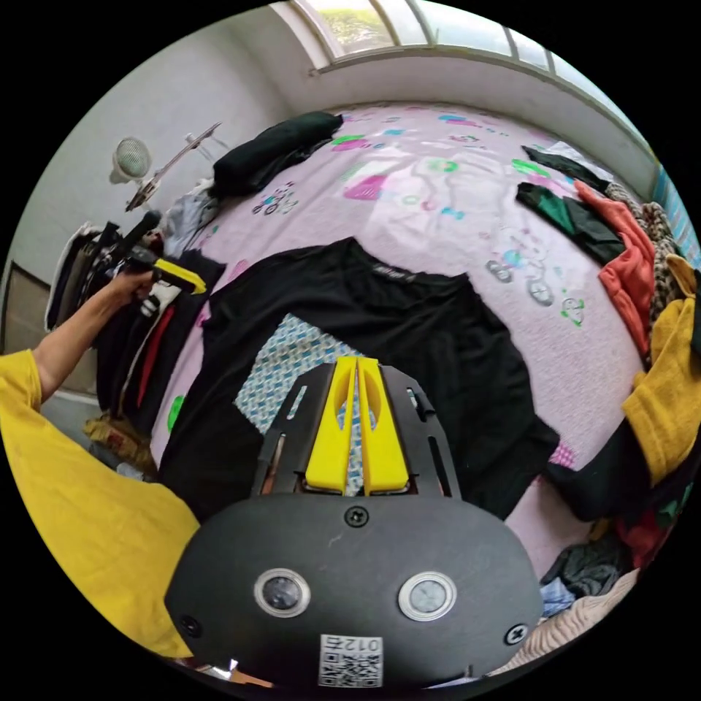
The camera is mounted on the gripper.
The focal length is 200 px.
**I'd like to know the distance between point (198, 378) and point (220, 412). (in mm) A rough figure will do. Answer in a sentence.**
My estimate is 97 mm.

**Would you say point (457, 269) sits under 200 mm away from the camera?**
no

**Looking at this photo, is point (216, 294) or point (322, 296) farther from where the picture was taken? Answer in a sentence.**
Point (216, 294) lies farther out.

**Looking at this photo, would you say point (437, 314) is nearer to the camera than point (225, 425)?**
yes

